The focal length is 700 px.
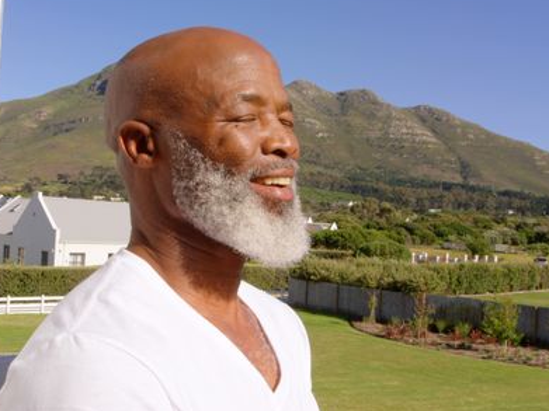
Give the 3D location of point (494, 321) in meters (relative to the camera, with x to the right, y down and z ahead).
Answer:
(4.38, 2.32, 14.16)

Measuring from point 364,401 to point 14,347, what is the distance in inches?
224

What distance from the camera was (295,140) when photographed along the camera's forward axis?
46.5 inches

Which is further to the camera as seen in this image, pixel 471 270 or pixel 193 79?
pixel 471 270

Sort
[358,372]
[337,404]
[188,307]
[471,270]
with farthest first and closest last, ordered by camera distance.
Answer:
[471,270] > [358,372] > [337,404] > [188,307]

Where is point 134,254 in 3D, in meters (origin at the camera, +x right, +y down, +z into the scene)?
(-0.23, 0.08, 1.13)

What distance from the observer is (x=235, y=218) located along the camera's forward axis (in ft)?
3.63

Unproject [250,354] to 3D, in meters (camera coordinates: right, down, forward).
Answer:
(-0.04, 0.25, 1.20)

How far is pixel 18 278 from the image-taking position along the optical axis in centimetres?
1878

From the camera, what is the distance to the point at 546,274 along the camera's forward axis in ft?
94.8

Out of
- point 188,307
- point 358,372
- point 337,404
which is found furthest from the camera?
point 358,372

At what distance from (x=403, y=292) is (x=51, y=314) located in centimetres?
1716

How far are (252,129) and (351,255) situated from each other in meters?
31.1

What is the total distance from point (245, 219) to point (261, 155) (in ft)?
0.36

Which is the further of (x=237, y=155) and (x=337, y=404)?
(x=337, y=404)

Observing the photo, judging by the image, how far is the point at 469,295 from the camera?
24583mm

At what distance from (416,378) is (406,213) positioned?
202 ft

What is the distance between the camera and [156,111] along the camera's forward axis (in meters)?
1.12

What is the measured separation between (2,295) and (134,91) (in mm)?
18963

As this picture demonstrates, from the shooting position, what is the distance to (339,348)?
13430 millimetres

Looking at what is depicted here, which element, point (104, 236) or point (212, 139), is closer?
point (212, 139)

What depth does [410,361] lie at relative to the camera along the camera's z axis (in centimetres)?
1239

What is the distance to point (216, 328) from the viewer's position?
42.7 inches
